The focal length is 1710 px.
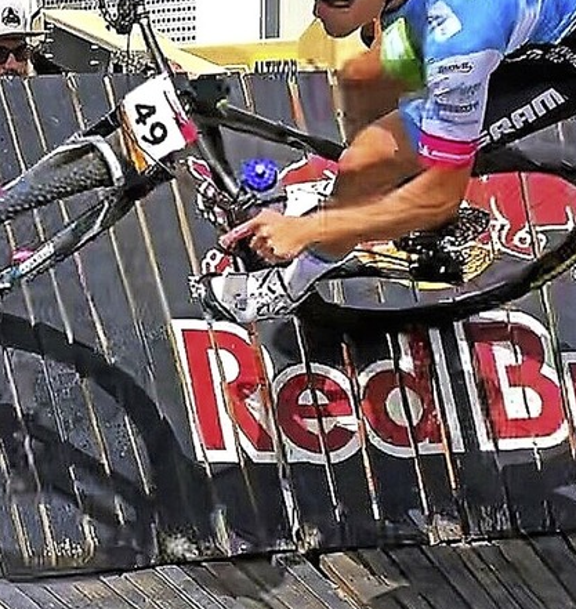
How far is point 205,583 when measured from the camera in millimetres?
6045

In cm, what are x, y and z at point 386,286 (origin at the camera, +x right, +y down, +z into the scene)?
(39, -7, 674)

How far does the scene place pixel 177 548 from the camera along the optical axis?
6.19m

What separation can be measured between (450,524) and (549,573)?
446 millimetres

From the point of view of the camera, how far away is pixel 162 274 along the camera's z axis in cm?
647

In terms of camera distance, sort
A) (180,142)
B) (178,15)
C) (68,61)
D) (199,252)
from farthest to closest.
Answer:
1. (178,15)
2. (68,61)
3. (199,252)
4. (180,142)

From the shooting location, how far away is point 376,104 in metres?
6.38

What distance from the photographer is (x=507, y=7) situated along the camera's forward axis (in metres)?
5.10

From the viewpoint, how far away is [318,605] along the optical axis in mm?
5887

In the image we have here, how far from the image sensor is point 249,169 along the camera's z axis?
586 centimetres

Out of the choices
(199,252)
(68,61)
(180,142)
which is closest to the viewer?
(180,142)

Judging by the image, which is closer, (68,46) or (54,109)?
(54,109)

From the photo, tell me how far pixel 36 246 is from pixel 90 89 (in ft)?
2.63

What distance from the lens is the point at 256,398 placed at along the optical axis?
21.2ft

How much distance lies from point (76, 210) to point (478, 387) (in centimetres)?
170

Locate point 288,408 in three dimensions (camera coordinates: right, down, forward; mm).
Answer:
(0, 392, 6494)

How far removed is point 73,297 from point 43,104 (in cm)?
76

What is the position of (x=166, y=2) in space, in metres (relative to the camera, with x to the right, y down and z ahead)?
(-1.27, -3.16, 17.79)

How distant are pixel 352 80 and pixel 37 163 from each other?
55.3 inches

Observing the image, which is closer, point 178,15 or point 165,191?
point 165,191

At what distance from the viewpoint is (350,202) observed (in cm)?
556

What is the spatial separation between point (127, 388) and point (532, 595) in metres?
1.62

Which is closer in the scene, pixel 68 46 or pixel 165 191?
pixel 165 191
